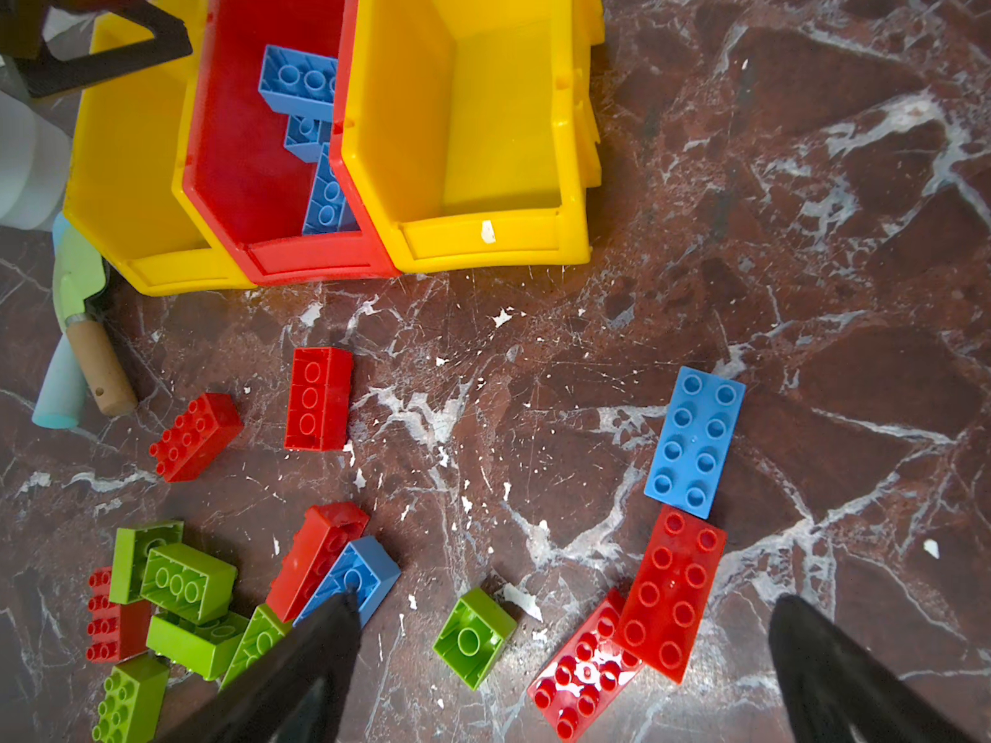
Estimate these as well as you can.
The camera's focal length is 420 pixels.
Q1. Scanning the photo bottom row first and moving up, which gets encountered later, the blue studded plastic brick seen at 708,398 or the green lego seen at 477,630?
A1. The blue studded plastic brick

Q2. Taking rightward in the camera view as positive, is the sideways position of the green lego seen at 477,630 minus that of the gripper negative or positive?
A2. Negative

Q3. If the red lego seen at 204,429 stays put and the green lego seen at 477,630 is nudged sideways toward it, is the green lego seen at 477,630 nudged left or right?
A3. Left

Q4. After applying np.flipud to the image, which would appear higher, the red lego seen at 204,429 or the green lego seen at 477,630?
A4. The green lego

